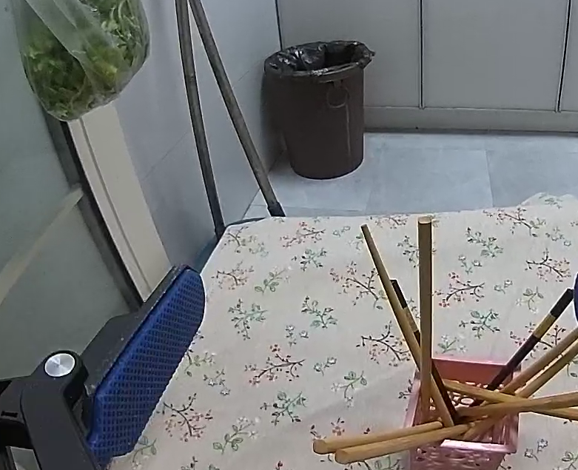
From the camera, how far is the chopsticks at (425, 318), in mm?
276
Say whether the spot at (523, 398) sits closer to the lens than the pink holder at (458, 465) does.
Yes
What's the range from the camera to the spot at (426, 19), in mm?
1061
the depth at the spot at (175, 454), in mm?
395
Of the two, the spot at (239, 451) and the spot at (206, 177), which is closest to the camera?
spot at (239, 451)
Depth reading at the spot at (81, 41), in mm?
244
Work out how far the spot at (518, 115) is from the camera's viewpoint. I need it in mm.
1163
